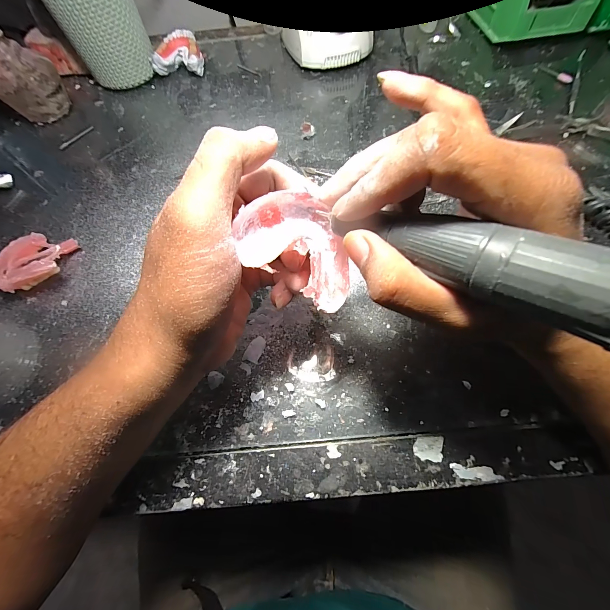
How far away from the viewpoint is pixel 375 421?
0.672ft

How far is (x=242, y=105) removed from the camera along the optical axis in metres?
0.36

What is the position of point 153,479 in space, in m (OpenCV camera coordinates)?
(-0.105, 0.121, 0.198)

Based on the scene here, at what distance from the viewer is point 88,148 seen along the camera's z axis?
0.34 m

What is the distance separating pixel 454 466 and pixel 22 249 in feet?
1.31

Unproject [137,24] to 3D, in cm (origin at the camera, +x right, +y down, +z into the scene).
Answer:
(-20.4, -34.1, 34.8)

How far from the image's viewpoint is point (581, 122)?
12.11 inches

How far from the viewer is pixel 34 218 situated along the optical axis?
299mm

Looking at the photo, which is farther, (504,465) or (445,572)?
(445,572)

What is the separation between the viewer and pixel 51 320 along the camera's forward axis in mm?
247

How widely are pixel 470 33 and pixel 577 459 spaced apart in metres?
0.55

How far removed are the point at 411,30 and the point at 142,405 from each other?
1.917ft

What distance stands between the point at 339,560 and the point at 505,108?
0.58 m

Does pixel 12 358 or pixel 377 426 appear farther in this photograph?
pixel 12 358

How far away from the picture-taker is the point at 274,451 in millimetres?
202

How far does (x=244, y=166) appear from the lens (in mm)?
123

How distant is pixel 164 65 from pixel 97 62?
0.251 ft

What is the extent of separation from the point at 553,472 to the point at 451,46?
0.52 meters

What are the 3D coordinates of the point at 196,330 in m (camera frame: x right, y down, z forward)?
(-0.046, 0.011, 0.121)

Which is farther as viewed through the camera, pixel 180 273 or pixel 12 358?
pixel 12 358

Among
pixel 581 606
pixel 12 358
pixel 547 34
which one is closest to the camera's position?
pixel 12 358

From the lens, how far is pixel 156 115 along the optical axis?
364 mm

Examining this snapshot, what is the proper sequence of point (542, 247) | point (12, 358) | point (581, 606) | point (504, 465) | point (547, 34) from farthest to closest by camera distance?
point (581, 606), point (547, 34), point (12, 358), point (504, 465), point (542, 247)
